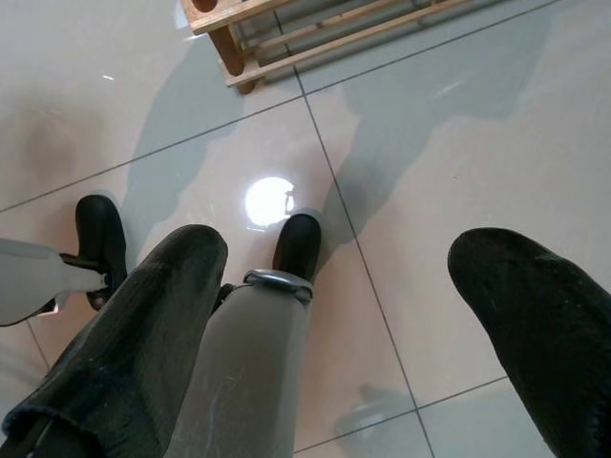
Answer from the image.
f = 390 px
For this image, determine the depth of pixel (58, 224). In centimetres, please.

64.3 centimetres

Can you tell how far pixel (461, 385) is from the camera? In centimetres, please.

65.0 centimetres

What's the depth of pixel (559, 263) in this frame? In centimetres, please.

7.2 centimetres

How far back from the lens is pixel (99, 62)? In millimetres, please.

596 millimetres

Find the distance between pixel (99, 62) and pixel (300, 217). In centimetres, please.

40.4 centimetres

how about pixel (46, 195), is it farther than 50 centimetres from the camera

yes

